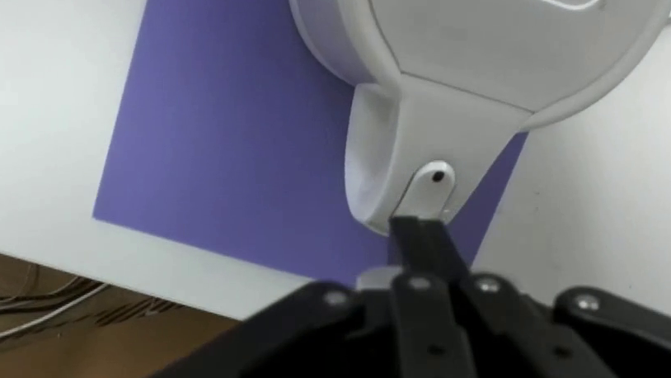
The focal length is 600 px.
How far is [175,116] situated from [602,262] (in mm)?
316

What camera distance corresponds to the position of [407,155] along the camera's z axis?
223 millimetres

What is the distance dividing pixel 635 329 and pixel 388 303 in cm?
4.6

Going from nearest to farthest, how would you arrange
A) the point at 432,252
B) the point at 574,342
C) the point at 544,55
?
the point at 574,342 < the point at 432,252 < the point at 544,55

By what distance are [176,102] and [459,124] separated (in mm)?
214

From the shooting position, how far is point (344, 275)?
16.52 inches

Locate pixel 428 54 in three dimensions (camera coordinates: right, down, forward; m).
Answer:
(0.031, -0.046, 0.208)

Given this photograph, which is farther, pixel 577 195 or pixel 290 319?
pixel 577 195

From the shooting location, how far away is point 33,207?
380 mm

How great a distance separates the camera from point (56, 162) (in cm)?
37.4

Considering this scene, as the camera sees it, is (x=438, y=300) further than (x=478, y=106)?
No

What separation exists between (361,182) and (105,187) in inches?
7.41

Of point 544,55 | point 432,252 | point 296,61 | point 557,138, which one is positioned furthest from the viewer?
point 557,138

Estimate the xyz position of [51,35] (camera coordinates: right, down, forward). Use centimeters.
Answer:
(-17.0, -9.1, 35.5)

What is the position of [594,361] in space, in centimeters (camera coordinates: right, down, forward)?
(4.1, 2.7, 9.6)

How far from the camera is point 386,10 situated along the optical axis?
202 millimetres

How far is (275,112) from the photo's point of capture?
0.384 meters

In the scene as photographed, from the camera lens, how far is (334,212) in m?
0.407

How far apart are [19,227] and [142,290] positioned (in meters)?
0.088

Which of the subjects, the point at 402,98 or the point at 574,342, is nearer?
the point at 574,342

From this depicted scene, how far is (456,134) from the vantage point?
22.1 centimetres

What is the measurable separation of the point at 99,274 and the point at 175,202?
0.234 feet

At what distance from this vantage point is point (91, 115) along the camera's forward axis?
370mm
